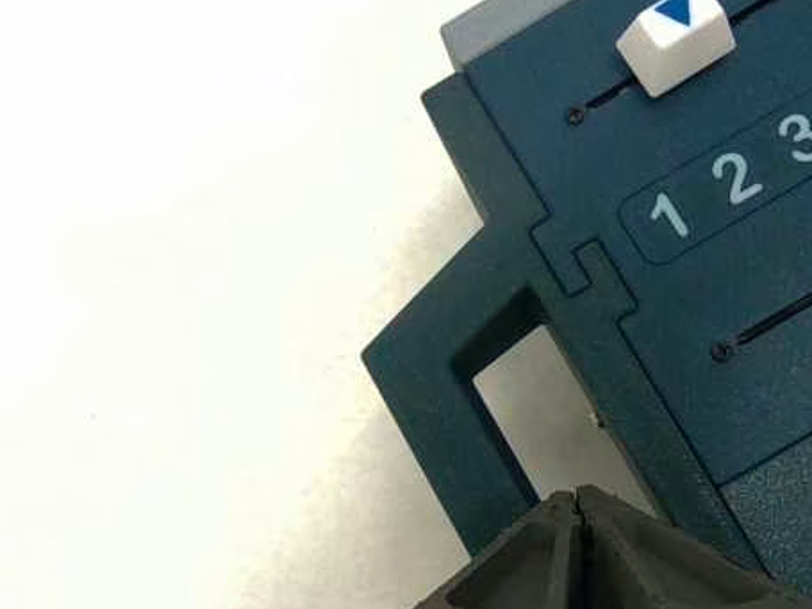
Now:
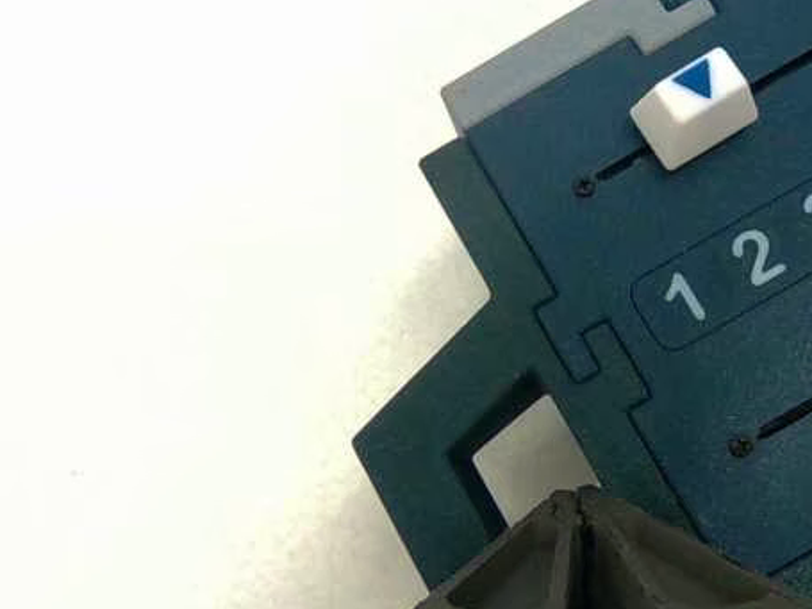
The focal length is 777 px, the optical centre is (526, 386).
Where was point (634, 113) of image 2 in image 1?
[620, 44]
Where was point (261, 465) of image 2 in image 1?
[271, 404]
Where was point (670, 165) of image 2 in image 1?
[654, 93]
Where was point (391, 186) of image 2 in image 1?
[392, 137]
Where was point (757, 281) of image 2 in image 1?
[736, 199]
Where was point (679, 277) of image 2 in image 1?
[663, 197]
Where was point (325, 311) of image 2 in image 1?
[331, 257]
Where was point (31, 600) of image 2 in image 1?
[54, 536]
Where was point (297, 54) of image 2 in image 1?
[299, 12]
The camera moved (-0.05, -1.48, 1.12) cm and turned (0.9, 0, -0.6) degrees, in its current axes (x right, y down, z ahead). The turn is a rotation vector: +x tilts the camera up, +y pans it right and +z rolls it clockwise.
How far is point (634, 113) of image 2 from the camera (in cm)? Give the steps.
Same point in image 1: (620, 44)
Lens distortion: small
Without the rotation = (620, 44) rotated by (-0.9, 0, 0.6) degrees = (623, 59)
Shift in y = 59 - 113 = -54 px
Pixels from centre = 59 - 386 = -327 px
Depth = (focal length * move down - pixels from centre * move ahead) / shift = (777 * (-1.48) - (-327) * 1.12) / (-54) = (-1149.96 - (-366.24)) / (-54) = -783.72 / (-54) = 14.5 cm
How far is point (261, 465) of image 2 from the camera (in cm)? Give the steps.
Same point in image 1: (271, 404)
Lens distortion: small
Without the rotation = (271, 404) rotated by (-0.9, 0, 0.6) degrees = (271, 414)
Shift in y = 414 - 465 = -51 px
Pixels from centre = 414 - 386 = 28 px
Depth = (focal length * move down - pixels from centre * move ahead) / shift = (777 * (-1.48) - 28 * 1.12) / (-51) = (-1149.96 - 31.36) / (-51) = -1181.32 / (-51) = 23.2 cm
